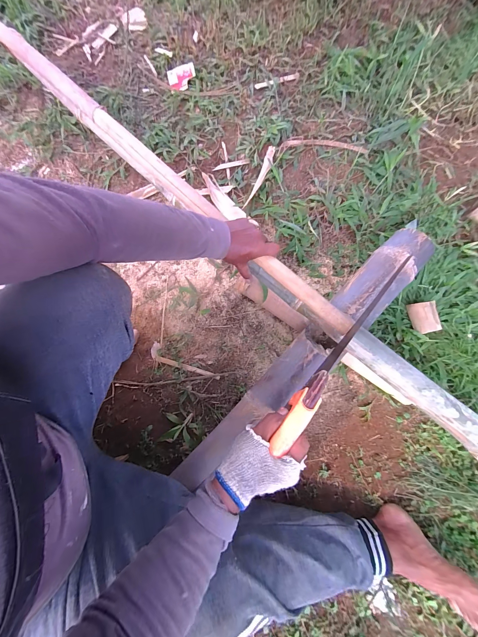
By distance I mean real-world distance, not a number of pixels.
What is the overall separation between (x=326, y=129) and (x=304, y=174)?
169 mm

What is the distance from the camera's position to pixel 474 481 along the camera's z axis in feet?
1.799

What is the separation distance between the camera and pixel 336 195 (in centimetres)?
74.2

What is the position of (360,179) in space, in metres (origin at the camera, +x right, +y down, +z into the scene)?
(0.363, -0.416, 0.754)

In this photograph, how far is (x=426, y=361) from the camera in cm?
61.9

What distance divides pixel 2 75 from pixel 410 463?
159.1cm

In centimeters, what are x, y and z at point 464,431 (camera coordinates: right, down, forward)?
(38.2, 19.2, 42.6)

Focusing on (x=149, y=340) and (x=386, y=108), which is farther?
(x=386, y=108)

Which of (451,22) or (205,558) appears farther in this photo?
(451,22)

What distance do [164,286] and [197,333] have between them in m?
0.157

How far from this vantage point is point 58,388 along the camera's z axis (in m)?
0.301

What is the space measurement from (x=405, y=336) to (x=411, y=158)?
56.1 centimetres

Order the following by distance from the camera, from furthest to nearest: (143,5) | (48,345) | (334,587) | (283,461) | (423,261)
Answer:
(143,5), (423,261), (334,587), (283,461), (48,345)

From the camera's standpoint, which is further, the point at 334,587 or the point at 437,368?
the point at 437,368

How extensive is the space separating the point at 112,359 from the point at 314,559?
476mm

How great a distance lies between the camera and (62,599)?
1.077 ft

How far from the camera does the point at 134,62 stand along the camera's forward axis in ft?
2.764

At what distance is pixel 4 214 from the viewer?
0.677 ft

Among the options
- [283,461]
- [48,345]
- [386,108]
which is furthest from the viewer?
[386,108]

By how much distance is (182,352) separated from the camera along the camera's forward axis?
635 mm

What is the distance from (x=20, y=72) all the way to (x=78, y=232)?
996mm

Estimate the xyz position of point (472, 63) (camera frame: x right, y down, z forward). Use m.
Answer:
(0.810, -0.885, 0.873)

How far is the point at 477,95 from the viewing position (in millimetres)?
867
